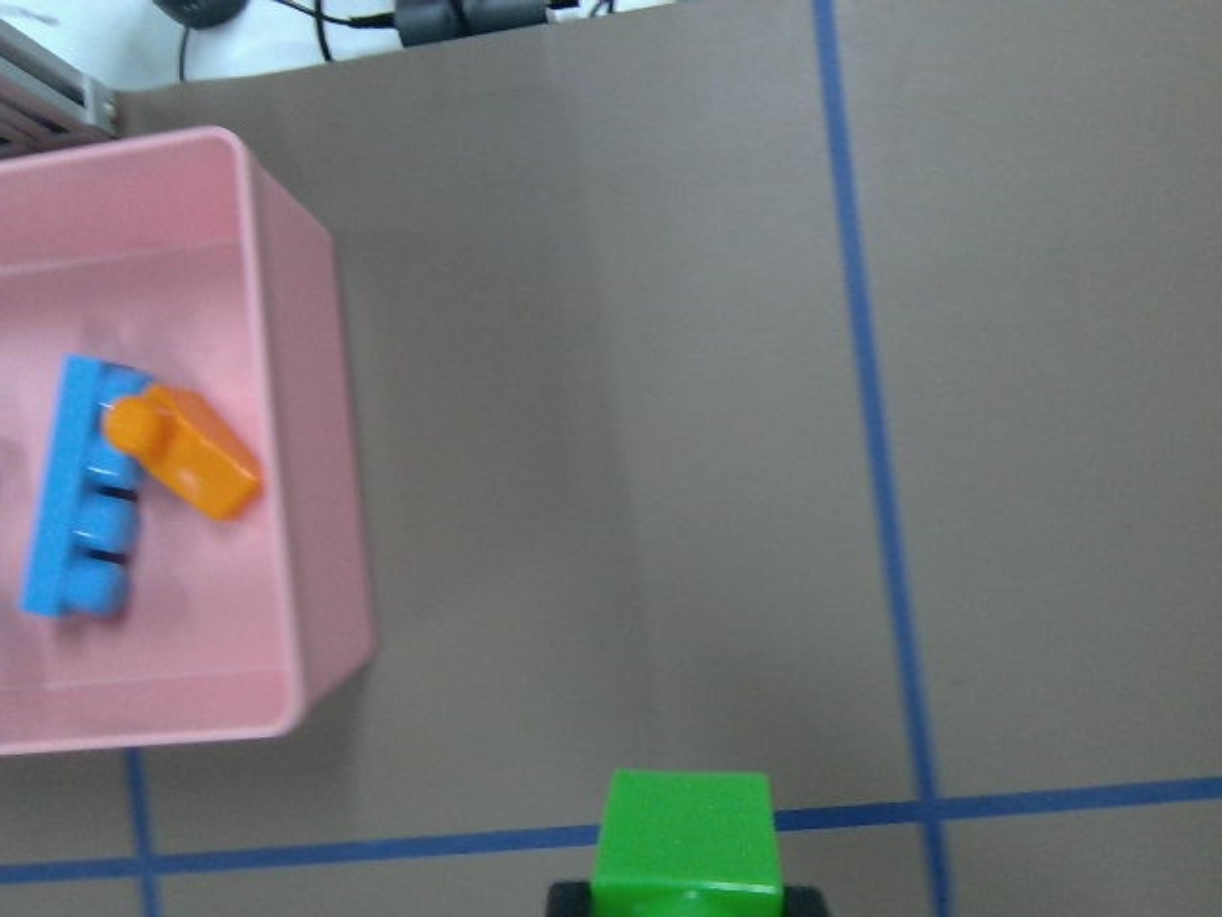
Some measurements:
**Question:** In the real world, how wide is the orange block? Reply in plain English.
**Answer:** Roughly 4.4 centimeters.

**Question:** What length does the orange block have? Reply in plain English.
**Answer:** Somewhere around 7.3 centimeters.

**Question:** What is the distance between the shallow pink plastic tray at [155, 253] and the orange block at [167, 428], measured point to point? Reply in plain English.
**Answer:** Estimated: 11.1 centimeters.

